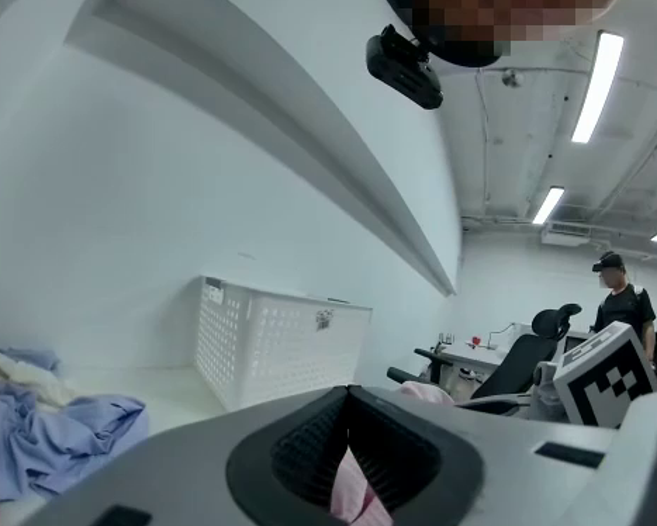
The distance from the camera to the surface at (263,293) is 28.0 cm.
The surface at (338,111) and the surface at (151,381) differ in depth, and the closer of them is the surface at (151,381).
Of the surface at (224,366) and the surface at (500,159), the one farther from the camera is the surface at (500,159).
The distance between the lens and the surface at (431,182) is 141.9 cm.
The surface at (518,182) has a depth from the camera of 257.2 cm.
